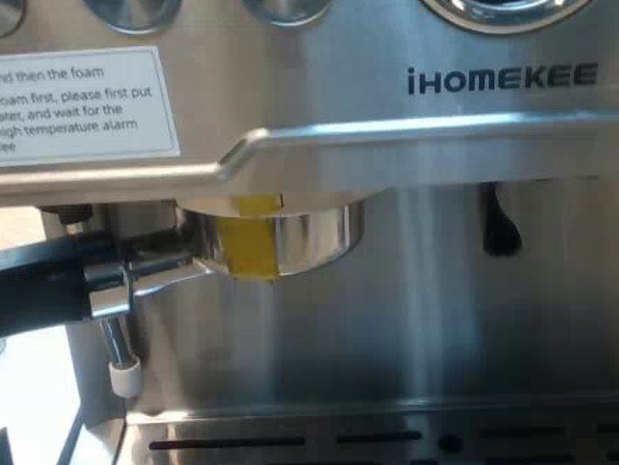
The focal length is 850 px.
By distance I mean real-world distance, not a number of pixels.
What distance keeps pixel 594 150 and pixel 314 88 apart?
0.06 meters

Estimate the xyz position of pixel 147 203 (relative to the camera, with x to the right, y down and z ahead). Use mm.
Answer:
(-60, -11, 323)

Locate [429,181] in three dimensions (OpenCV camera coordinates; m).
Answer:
(0.027, -0.011, 0.192)

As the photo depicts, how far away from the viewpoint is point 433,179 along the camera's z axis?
19.1cm

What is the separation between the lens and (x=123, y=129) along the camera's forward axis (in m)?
0.19

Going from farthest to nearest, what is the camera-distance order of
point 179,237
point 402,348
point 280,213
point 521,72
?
point 402,348
point 179,237
point 280,213
point 521,72

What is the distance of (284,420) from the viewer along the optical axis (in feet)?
1.21

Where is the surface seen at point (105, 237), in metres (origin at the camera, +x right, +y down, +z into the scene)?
(-0.059, 0.002, 0.253)

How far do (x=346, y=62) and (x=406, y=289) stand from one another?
17.8 cm

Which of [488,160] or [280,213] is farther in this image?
[280,213]

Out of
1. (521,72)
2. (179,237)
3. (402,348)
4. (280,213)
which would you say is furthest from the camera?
(402,348)

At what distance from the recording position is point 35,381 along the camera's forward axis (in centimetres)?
41.4

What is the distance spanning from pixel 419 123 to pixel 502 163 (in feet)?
0.07

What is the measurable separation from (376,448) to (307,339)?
54mm

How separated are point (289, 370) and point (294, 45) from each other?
0.21 metres

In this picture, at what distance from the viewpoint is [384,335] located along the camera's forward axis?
35.6 cm

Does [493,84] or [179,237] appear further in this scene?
[179,237]

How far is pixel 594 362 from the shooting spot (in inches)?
14.16

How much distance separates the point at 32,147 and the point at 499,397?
0.25m

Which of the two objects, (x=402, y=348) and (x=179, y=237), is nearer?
(x=179, y=237)

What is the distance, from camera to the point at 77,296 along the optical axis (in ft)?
0.80

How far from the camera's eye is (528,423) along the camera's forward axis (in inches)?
13.99

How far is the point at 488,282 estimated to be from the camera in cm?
34.1
